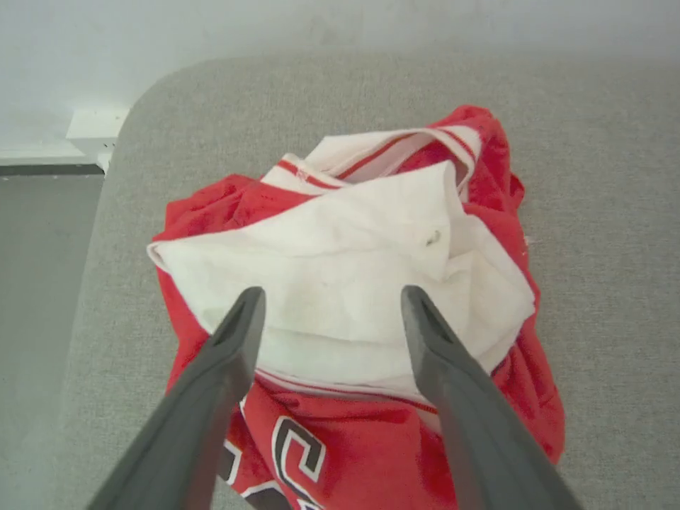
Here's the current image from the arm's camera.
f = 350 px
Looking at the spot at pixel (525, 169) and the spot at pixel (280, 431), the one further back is the spot at pixel (525, 169).
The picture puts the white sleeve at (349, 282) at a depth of 14.3 cm.
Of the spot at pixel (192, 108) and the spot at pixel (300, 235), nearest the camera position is the spot at pixel (300, 235).
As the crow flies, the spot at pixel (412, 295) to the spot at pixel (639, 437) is 17.6 cm.
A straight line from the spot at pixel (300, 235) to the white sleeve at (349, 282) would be 3.0 cm long.
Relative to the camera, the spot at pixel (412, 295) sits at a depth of 9.6 cm.
